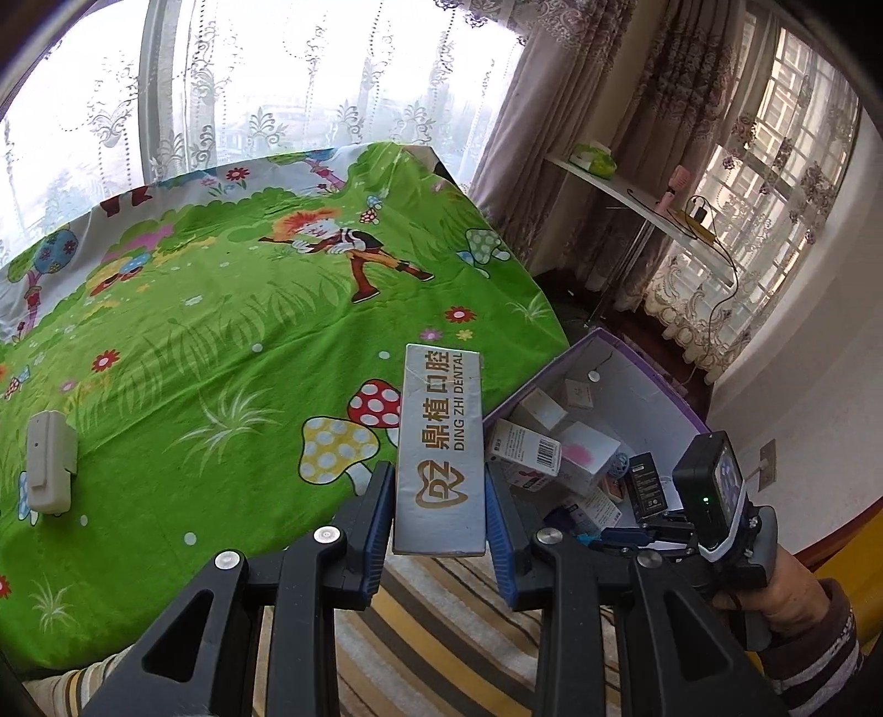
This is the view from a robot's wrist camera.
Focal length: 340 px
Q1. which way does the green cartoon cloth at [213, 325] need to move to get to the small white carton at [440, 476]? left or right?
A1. Right.

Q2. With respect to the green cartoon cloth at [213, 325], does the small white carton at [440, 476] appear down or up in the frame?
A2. Down.

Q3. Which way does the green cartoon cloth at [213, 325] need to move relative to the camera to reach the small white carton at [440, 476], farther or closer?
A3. Closer.

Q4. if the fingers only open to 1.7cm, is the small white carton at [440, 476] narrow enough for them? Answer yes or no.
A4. No.

